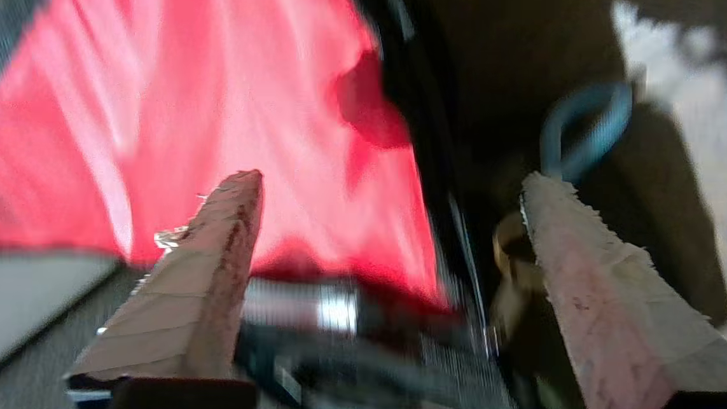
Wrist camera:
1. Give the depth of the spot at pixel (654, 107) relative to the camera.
approx. 8.2 inches
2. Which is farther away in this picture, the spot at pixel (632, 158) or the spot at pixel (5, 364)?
the spot at pixel (5, 364)
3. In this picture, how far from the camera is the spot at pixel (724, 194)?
approx. 8.5 inches
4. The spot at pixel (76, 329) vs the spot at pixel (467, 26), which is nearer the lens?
the spot at pixel (467, 26)
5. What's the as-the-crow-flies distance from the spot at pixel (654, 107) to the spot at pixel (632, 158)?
approx. 1.2 inches
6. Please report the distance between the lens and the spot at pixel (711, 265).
approx. 9.6 inches
